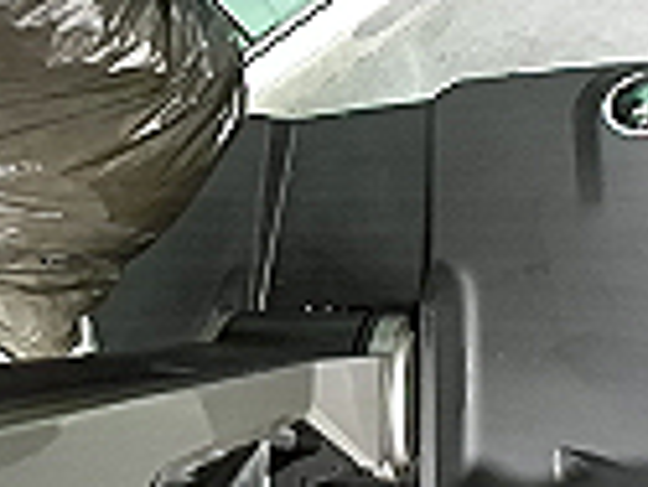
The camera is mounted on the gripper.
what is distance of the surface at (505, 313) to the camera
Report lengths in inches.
about 15.0 inches
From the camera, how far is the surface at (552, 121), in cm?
about 40.4 centimetres
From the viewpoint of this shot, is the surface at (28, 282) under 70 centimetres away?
yes
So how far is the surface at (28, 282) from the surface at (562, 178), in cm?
about 41.1 centimetres
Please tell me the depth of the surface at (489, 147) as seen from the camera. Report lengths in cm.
about 41.9 centimetres
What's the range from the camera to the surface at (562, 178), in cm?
about 39.0 centimetres
